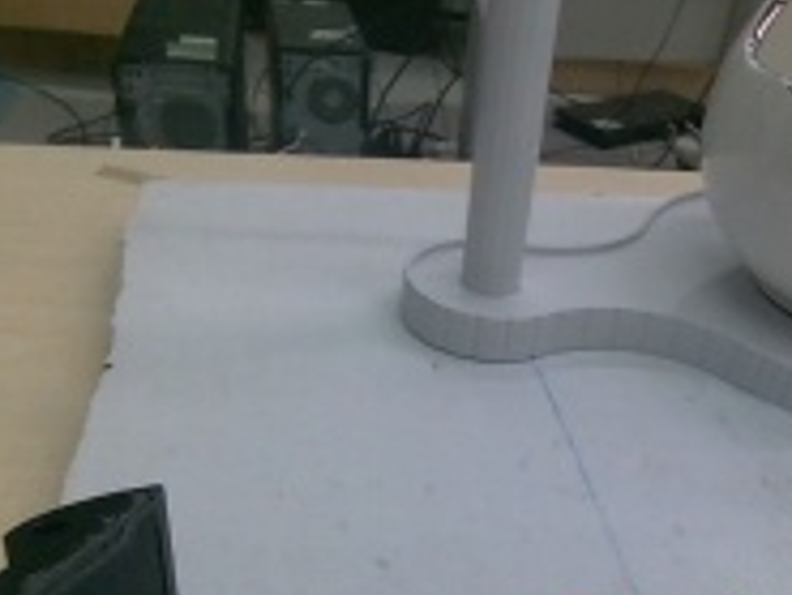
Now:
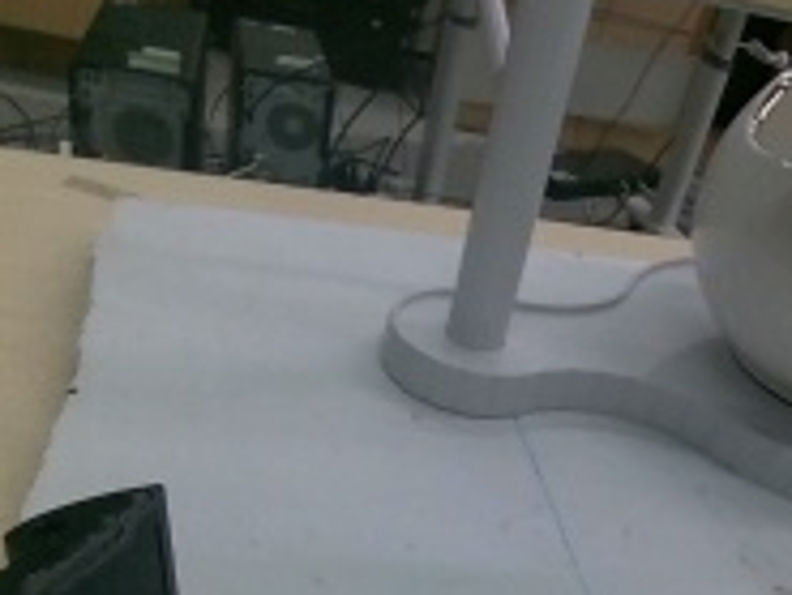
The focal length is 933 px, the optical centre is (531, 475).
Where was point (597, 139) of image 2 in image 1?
[635, 82]
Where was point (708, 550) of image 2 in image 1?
[728, 474]
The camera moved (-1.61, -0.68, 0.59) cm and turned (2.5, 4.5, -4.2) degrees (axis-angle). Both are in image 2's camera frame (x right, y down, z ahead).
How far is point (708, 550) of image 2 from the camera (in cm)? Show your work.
In image 1: (728, 474)
Lens distortion: small
With the camera's turn undone = (728, 474) rotated by (-2.5, -4.5, 4.2) degrees = (651, 526)
Parallax in x = 651 - 708 = -57 px
Pixels from centre = 651 - 531 = 120 px
Depth = (focal length * move right - pixels from centre * move ahead) / parallax = (933 * (-1.61) - 120 * 0.59) / (-57) = (-1502.13 - 70.8) / (-57) = -1572.93 / (-57) = 27.6 cm
